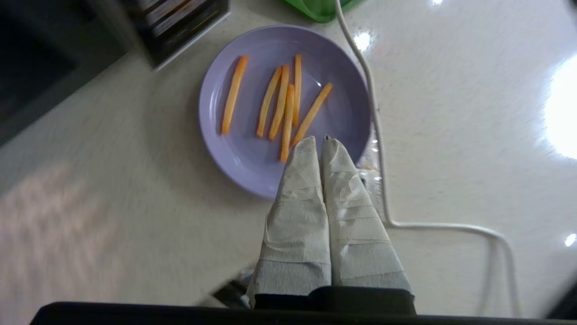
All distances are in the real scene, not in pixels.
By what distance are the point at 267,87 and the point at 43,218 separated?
10.00 inches

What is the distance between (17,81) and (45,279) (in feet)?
0.591

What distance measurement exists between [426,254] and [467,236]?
69mm

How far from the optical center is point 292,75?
0.335 meters

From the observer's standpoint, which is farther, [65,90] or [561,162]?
[561,162]

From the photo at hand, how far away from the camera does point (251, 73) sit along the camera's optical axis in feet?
1.048

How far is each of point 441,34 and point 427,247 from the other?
28.4 cm

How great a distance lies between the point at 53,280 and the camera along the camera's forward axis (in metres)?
0.273

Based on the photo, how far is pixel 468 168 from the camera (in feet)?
1.310

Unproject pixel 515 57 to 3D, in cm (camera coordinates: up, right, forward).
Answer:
(15.3, 32.6, 41.7)

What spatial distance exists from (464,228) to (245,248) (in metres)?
0.298

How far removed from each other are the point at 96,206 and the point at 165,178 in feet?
0.223

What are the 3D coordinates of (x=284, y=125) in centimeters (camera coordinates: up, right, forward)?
(4.2, -0.7, 32.8)

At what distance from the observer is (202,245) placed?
305 mm

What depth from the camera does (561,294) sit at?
43.8cm

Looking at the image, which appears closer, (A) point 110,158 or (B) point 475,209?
(A) point 110,158

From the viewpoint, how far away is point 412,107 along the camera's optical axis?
1.239 feet

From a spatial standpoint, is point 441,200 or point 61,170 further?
point 441,200

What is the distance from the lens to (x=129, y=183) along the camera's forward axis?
0.944 feet

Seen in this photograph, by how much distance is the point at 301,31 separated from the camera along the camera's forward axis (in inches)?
12.53

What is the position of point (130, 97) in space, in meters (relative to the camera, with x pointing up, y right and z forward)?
(0.065, -0.158, 0.287)
